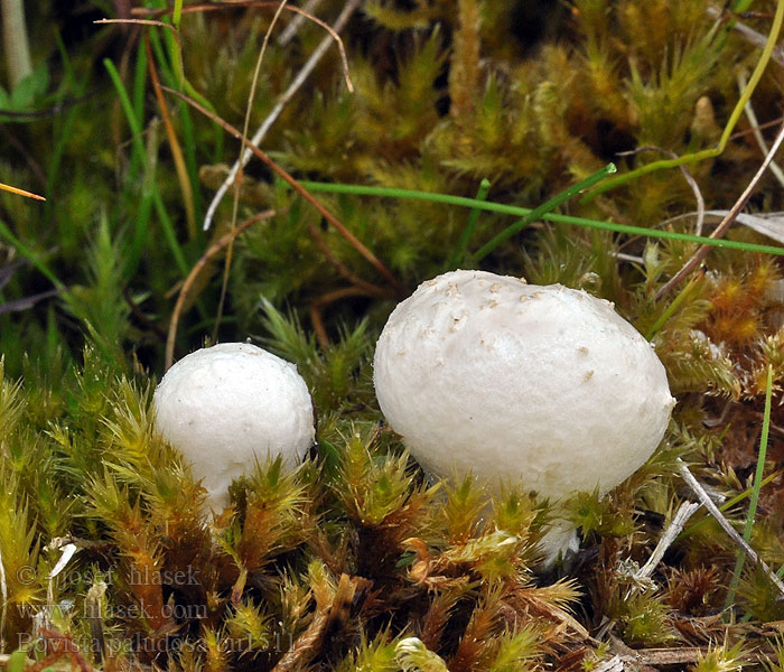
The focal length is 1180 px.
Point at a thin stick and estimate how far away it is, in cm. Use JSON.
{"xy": [296, 187], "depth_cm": 10.4}
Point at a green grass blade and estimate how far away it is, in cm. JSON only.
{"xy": [543, 211], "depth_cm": 9.6}
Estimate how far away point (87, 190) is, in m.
0.116
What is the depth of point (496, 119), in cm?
10.8
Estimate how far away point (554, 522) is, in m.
0.086
